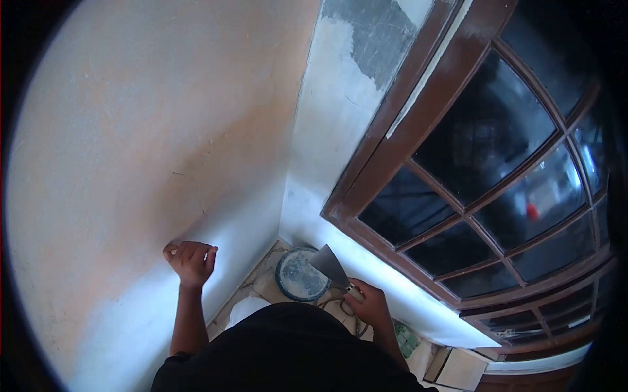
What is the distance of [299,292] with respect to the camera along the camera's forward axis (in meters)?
0.998

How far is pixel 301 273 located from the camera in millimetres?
1054

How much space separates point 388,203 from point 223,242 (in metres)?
0.599

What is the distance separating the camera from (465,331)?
2.464 feet

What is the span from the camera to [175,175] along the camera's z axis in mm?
261

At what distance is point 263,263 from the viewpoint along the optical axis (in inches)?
53.87

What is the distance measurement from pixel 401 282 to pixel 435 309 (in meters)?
0.293

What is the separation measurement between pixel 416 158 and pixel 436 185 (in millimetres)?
97

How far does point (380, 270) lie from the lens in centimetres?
85.7

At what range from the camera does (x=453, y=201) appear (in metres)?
0.423

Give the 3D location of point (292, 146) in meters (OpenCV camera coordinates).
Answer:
(-0.069, -0.181, 0.616)

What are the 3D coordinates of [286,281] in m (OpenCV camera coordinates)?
(-0.154, 0.414, 1.021)

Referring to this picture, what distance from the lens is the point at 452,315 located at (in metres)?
0.750

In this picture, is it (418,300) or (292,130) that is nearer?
(292,130)

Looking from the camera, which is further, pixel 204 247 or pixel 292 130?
pixel 292 130

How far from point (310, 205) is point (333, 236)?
19.4cm

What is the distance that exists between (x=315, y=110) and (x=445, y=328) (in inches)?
54.82

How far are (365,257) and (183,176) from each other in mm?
784

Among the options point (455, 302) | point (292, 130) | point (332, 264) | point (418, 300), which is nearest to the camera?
point (332, 264)

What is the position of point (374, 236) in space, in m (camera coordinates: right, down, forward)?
(0.230, 0.124, 0.747)

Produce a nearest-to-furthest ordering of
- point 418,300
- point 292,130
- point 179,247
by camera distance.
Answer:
point 179,247
point 292,130
point 418,300

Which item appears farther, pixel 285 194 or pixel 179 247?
pixel 285 194

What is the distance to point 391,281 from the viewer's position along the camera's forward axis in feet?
2.838
